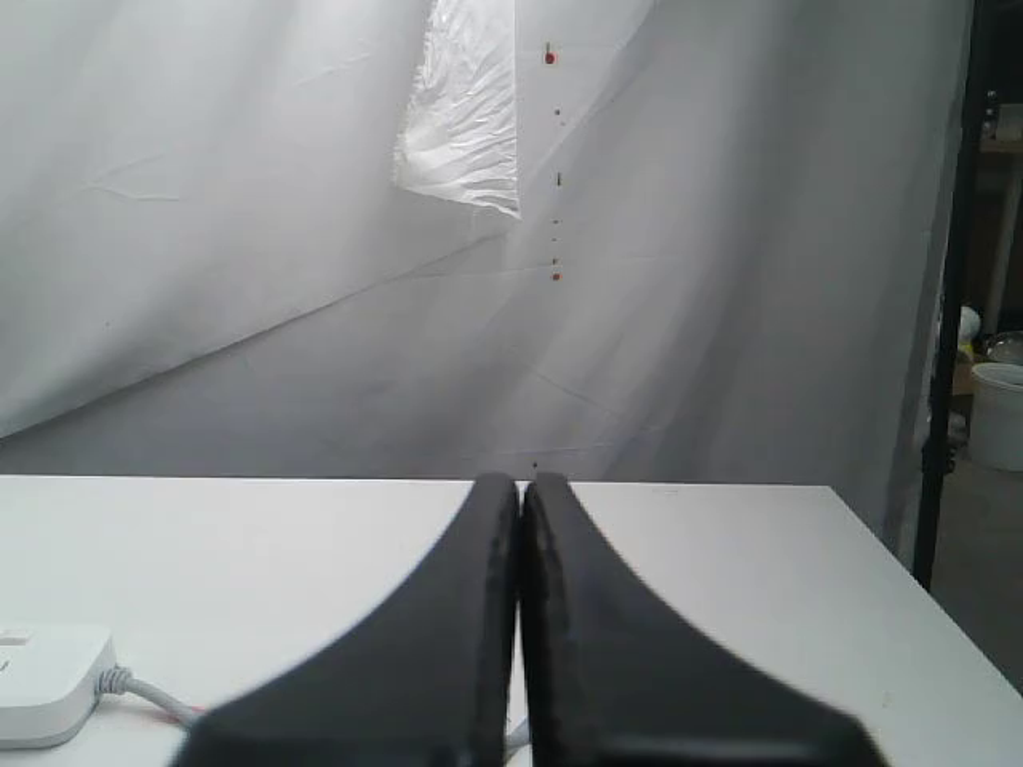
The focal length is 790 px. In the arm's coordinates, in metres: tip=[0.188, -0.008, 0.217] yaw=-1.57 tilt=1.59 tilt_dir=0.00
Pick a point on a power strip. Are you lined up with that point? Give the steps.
Power strip: at (45, 683)
Where the gripper would land, going straight down: below the image
Gap right in the image ≈ -0.224 m
Gap up in the image ≈ 0.219 m
Image right, in the arm's axes = (cos(yaw), sin(yaw)) = (cos(-1.57), sin(-1.57)) = (0.001, -1.000)
Image up, in the arm's axes = (-sin(yaw), cos(yaw)) = (1.000, 0.001)
Move = gap right * image right + gap up * image up = -0.224 * (0.001, -1.000) + 0.219 * (1.000, 0.001) = (0.219, 0.224) m
New position = tip + move = (0.188, -0.008) + (0.219, 0.224) = (0.407, 0.216) m
Distance to move = sqrt(0.219^2 + 0.224^2) = 0.313 m
Lined up (within 0.02 m)? 0.313 >= 0.02, so no
